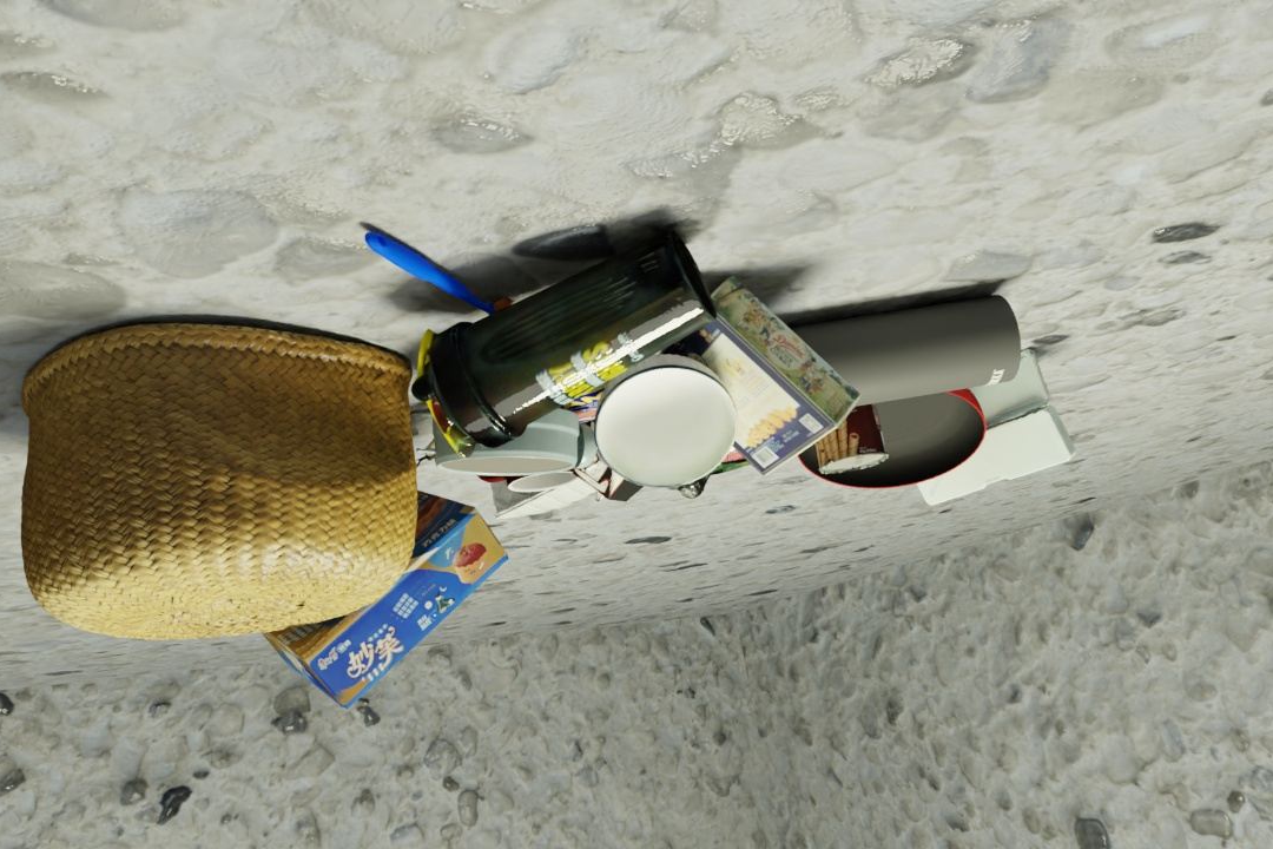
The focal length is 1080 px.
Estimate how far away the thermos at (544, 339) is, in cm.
78.1
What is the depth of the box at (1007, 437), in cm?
126.1
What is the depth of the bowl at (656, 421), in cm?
90.1
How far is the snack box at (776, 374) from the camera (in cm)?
91.0
